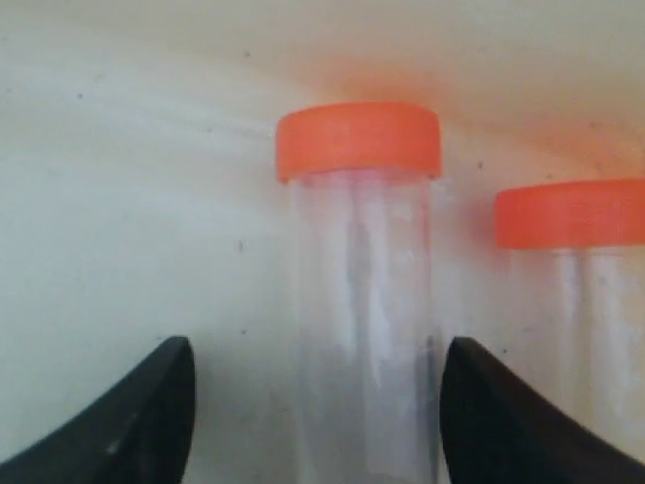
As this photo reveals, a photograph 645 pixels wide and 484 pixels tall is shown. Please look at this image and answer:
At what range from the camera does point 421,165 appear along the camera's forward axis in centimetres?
10.8

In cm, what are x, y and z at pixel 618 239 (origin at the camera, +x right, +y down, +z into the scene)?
(5.5, -0.1, 10.9)

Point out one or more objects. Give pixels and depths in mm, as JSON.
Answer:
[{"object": "bin wall", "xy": [126, 145], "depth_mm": 128}]

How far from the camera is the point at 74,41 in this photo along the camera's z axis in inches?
5.01

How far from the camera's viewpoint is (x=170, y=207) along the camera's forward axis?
12.9cm

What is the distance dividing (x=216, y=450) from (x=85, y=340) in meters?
0.037

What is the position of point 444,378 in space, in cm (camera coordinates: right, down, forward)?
(2.4, 2.7, 11.5)

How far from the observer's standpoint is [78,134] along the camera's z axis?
0.420ft

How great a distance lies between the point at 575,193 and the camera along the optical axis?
0.355 feet

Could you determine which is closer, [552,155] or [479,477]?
[479,477]

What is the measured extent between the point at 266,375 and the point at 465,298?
0.047 meters

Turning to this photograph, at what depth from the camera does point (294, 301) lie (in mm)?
128

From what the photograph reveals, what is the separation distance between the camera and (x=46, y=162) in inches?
5.02

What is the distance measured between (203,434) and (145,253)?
0.136ft

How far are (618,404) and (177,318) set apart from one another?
95mm

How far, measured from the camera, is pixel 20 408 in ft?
0.406

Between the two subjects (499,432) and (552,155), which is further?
(552,155)
